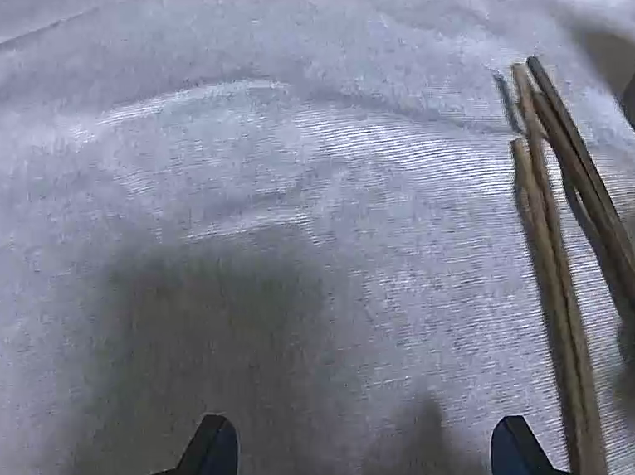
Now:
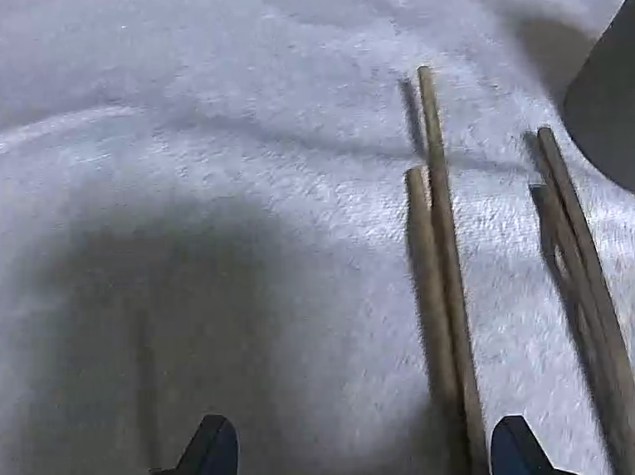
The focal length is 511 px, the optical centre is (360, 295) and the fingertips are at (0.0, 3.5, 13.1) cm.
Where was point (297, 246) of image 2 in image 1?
[430, 195]
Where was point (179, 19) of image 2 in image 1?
[305, 17]
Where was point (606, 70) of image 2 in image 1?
out of view
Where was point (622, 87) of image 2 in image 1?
out of view
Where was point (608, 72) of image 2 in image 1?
out of view
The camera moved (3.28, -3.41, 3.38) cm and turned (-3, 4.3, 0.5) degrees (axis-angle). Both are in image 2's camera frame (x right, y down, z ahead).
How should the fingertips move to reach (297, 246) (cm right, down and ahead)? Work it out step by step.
Match in image 1: (430, 195)
Lens distortion: small
With the camera's turn undone = (430, 195) rotated by (3, -4.3, -0.5) degrees = (391, 167)
Parallax in x = 391 - 297 = 94 px
Pixels from centre = 391 - 360 = 31 px
Depth = (focal length * move right - pixels from centre * move ahead) / parallax = (511 * 3.28 - 31 * 3.38) / 94 = (1676.08 - 104.78) / 94 = 1571.3 / 94 = 16.7 cm
Right of the camera = (x - centre x) * depth / focal length = (297 - 360) * 16.7 / 511 = -2.1 cm
Down from the camera = (y - centre y) * depth / focal length = (246 - 295) * 16.7 / 511 = -1.6 cm
Offset = (right, down, depth) - fingertips = (-2.1, -1.6, 16.7) - (0.0, 3.5, 13.1) = (-2.1, -5.1, 3.6) cm
Between the fingers? no
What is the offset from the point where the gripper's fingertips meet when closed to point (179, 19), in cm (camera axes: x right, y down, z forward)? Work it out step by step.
Match in image 1: (305, 17)
Lens distortion: too large to triangulate
Depth: about 19.7 cm
Right of the camera: about -8.2 cm
Down from the camera: about -12.5 cm
Offset = (right, down, depth) - fingertips = (-8.2, -12.5, 19.7) - (0.0, 3.5, 13.1) = (-8.2, -16.0, 6.6) cm
Between the fingers? no
